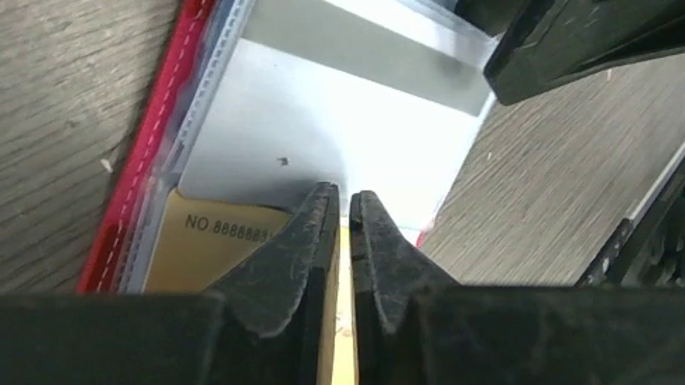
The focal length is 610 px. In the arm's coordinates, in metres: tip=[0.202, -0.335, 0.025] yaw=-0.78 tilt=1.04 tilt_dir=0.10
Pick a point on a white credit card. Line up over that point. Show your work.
White credit card: pixel (353, 96)
Spot straight below the gripper: (306, 192)
Gap right in the image ≈ 0.002 m
Gap up in the image ≈ 0.025 m
Image right, in the arm's axes = (cos(yaw), sin(yaw)) = (cos(-0.78), sin(-0.78)) = (0.711, -0.703)
Image up, in the arm's axes = (-sin(yaw), cos(yaw)) = (0.703, 0.711)
Move = gap right · image right + gap up · image up = 0.002 · (0.711, -0.703) + 0.025 · (0.703, 0.711) = (0.019, 0.016) m
Target = tip + move = (0.202, -0.335) + (0.019, 0.016) = (0.221, -0.319) m
Distance to move = √(0.019² + 0.016²) = 0.025 m
Lined up before the move (within 0.02 m)? 0.025 ≥ 0.02, so no
